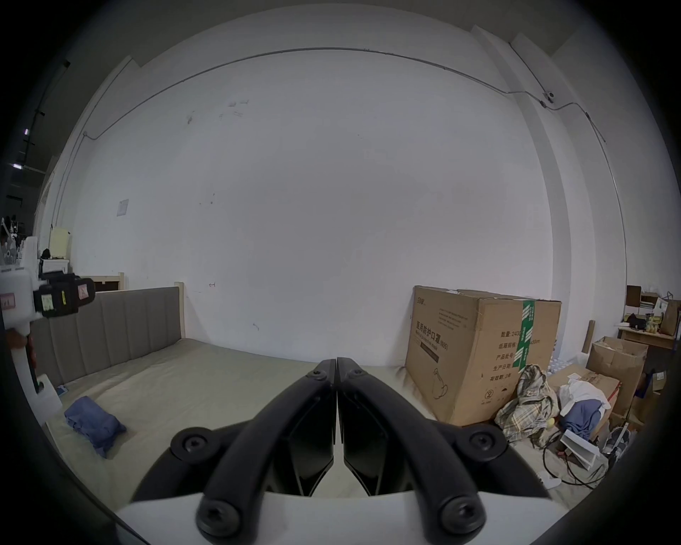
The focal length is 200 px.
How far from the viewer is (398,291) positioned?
113.2 cm

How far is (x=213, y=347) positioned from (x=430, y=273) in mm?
1435

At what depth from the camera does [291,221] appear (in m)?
1.135

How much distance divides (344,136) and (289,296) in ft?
3.550

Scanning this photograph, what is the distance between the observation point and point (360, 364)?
3.702ft

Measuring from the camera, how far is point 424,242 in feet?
3.699

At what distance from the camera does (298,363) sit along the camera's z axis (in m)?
1.067

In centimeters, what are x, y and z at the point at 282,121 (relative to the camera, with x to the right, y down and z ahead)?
(-41.2, -108.0, 113.6)

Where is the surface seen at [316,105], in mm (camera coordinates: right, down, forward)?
(-178, -1217, 1134)

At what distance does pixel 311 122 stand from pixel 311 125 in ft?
0.093

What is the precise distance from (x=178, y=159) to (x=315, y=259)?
1.467 meters

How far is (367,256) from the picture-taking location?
1132 millimetres

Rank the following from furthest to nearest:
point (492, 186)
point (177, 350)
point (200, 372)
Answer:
point (492, 186)
point (177, 350)
point (200, 372)

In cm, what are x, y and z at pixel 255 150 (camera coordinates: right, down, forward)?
(-58.4, -83.5, 113.7)

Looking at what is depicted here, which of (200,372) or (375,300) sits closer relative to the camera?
(200,372)

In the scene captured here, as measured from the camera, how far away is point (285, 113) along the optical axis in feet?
3.727

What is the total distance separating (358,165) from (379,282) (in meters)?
0.724

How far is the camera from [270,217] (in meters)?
1.136

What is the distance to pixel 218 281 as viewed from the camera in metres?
1.139

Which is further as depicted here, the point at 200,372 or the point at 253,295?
the point at 253,295

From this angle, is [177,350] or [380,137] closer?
[177,350]

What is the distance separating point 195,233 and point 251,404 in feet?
3.734

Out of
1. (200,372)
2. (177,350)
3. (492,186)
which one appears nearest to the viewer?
(200,372)
